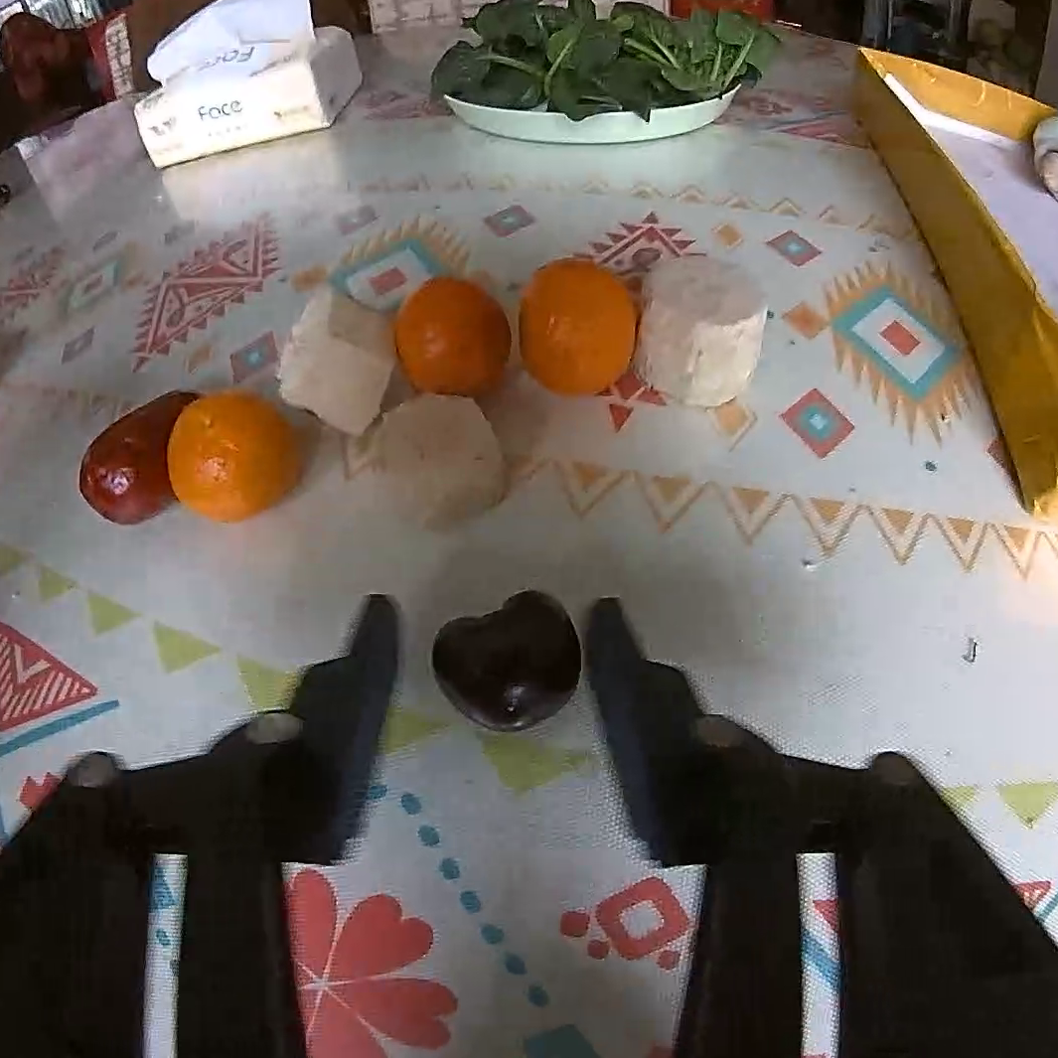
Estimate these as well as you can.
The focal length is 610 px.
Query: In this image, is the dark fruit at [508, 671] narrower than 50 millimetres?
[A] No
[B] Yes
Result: B
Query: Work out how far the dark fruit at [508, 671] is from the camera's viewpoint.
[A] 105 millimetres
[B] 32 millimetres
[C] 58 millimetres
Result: A
